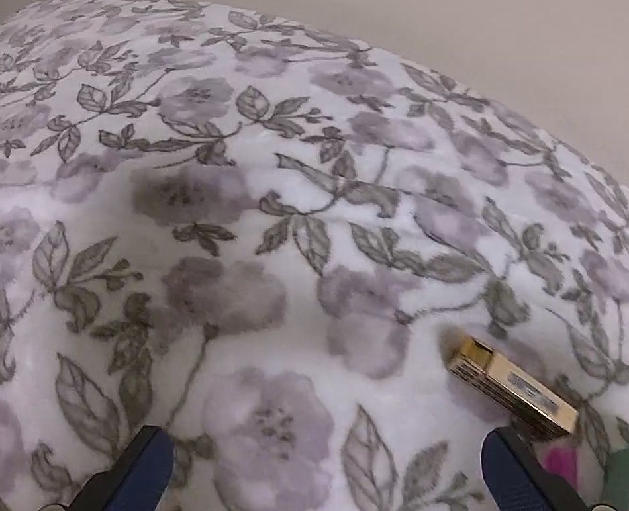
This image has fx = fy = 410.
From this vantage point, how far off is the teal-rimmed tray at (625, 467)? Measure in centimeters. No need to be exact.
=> 16 centimeters.
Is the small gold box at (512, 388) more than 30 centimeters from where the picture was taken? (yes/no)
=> No.
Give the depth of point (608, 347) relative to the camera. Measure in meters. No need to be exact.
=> 0.23 meters.
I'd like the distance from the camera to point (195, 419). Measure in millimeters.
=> 172 millimeters.
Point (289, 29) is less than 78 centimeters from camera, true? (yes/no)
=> Yes.
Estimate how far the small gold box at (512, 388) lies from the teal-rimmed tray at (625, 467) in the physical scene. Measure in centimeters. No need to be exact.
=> 10 centimeters.
